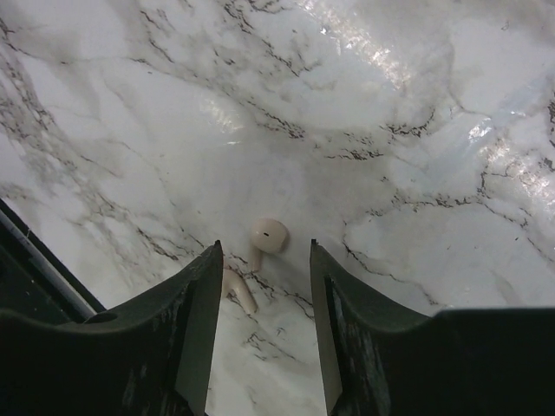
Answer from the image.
Where along the depth axis is the spot at 93,141, counting from the camera?
a: 1.2 in b: 2.2 in c: 7.7 in d: 4.1 in
c
Does the marble table at 389,131 fall at a range of less than 2 in from the camera?
a: No b: Yes
a
Quick one: depth of the spot at 323,175?
a: 6.2 in b: 10.5 in c: 17.7 in d: 29.9 in
a
